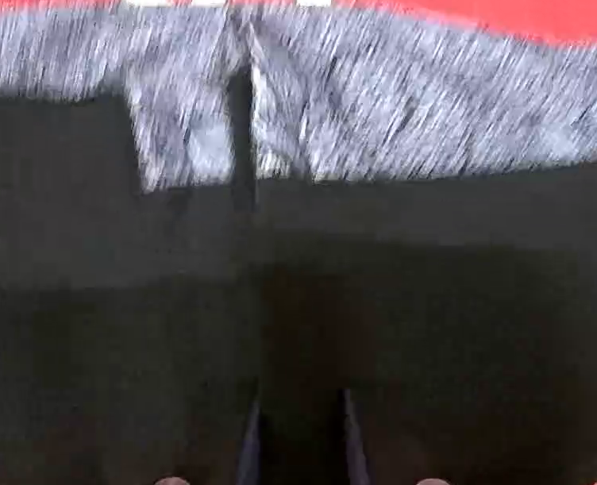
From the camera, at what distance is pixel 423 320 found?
14.1 cm

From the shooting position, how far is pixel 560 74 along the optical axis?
0.17 metres

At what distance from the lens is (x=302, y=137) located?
14.8 centimetres

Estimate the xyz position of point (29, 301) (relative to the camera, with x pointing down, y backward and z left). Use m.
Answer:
(0.016, -0.128, 0.079)

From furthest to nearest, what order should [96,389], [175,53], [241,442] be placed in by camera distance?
[175,53] > [96,389] > [241,442]

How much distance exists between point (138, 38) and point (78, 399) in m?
0.12

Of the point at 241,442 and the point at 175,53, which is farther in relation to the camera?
the point at 175,53

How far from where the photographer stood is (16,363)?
12.1 centimetres

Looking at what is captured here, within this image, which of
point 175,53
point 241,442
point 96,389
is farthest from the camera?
point 175,53

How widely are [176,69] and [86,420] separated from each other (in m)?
0.11

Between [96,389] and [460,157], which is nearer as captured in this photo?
[96,389]

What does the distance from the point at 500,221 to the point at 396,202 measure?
1.45 inches

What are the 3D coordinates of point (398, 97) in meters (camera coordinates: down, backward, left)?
(-0.048, -0.154, -0.033)

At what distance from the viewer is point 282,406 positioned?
0.12 m

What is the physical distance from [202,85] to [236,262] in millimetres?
58

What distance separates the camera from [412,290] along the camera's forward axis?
144 mm

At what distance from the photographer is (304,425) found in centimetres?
12.2

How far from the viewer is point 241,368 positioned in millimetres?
130

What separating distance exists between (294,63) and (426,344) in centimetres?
9.7

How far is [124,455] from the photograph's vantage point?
0.384ft

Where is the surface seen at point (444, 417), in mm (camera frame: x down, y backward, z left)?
(49, -127, -41)

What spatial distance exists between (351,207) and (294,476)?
81mm

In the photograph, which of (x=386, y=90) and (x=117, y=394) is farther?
(x=386, y=90)
